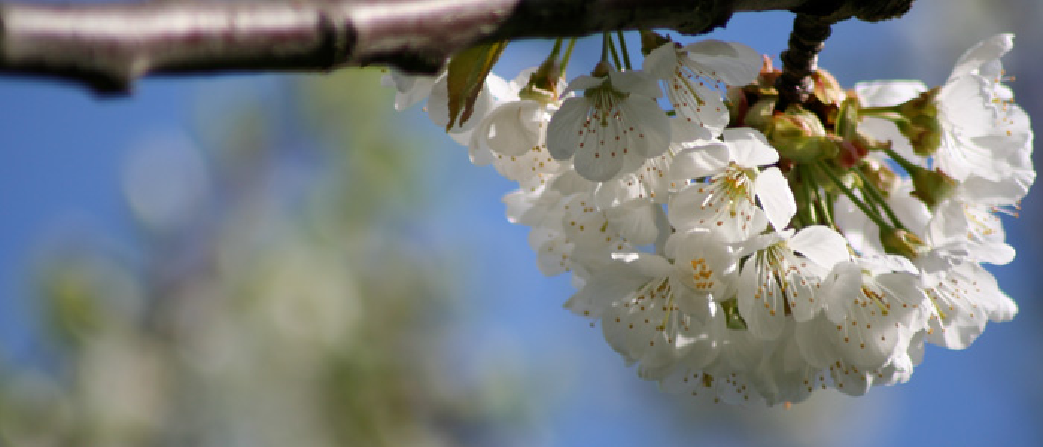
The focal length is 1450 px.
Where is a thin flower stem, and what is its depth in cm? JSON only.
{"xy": [854, 198], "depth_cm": 33.7}
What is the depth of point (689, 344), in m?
0.330
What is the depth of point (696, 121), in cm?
31.5
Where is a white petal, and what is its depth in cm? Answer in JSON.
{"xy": [724, 61], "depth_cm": 31.5}
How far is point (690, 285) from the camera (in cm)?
31.6
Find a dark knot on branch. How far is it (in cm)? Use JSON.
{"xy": [800, 60], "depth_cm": 31.6}
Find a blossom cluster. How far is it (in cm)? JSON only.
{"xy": [757, 212], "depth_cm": 31.1}
